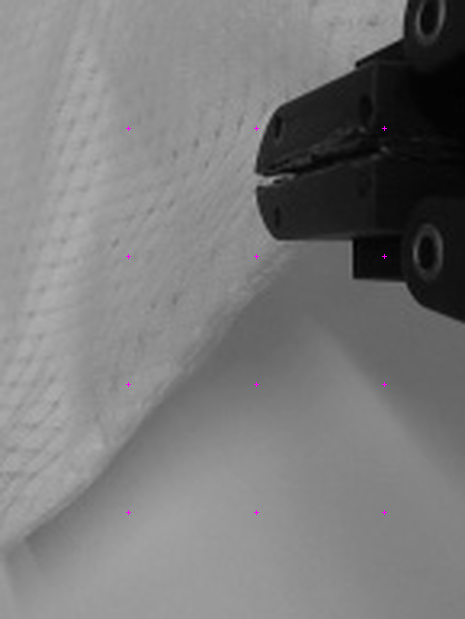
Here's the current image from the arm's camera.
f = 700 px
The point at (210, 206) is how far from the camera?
~6.4 in
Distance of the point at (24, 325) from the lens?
~7.7 in
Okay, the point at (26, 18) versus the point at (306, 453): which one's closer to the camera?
the point at (306, 453)
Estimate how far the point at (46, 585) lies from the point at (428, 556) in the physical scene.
~4.4 in
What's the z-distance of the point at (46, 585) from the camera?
~7.8 in
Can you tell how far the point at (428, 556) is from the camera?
~5.2 in
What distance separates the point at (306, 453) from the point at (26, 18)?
~6.0 in
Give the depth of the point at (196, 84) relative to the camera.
~6.5 in
